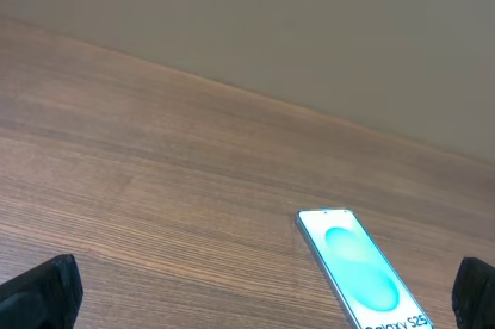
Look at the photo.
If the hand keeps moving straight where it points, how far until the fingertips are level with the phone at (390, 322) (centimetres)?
Roughly 14.3 cm.
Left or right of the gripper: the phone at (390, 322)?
Right.
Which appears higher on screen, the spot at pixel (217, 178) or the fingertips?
The spot at pixel (217, 178).
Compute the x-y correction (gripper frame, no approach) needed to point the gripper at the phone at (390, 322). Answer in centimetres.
Right: 9.5 cm, down: 19.7 cm.
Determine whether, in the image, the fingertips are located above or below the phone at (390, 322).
Above.
